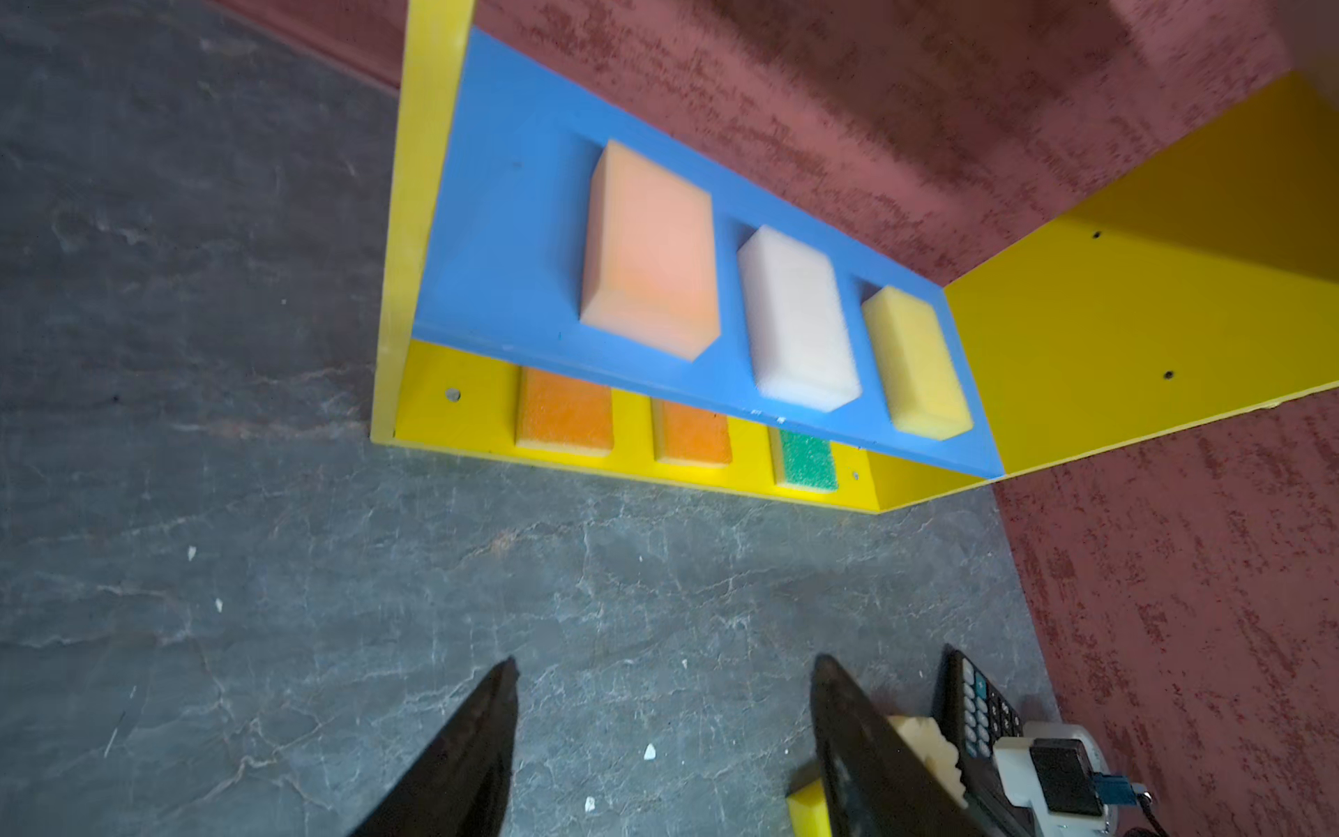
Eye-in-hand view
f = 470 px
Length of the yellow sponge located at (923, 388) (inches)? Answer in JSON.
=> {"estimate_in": 4.8}
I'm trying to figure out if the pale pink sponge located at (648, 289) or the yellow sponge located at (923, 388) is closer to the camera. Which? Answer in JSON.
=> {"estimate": "pale pink sponge"}
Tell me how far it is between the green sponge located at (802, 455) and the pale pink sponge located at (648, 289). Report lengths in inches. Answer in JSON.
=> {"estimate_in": 11.4}
